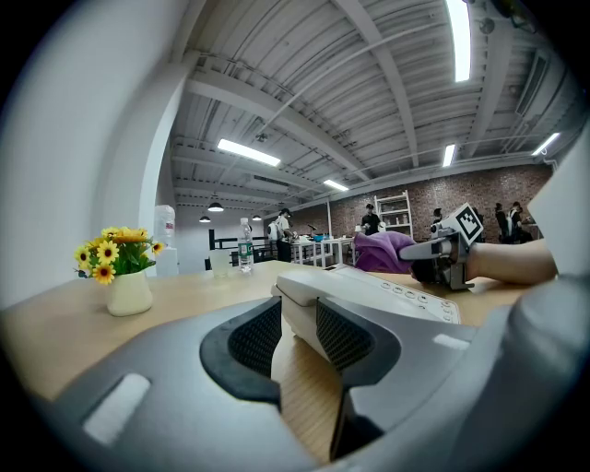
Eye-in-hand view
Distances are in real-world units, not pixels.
dist the spot at pixel 388,143 to the spot at pixel 367,265?
=> approx. 4.14 metres
Camera-to-spot at pixel 325,314 range?
=> approx. 0.08 metres
Who's farther from the camera here, the spot at pixel 325,169 or the spot at pixel 271,194?
=> the spot at pixel 271,194
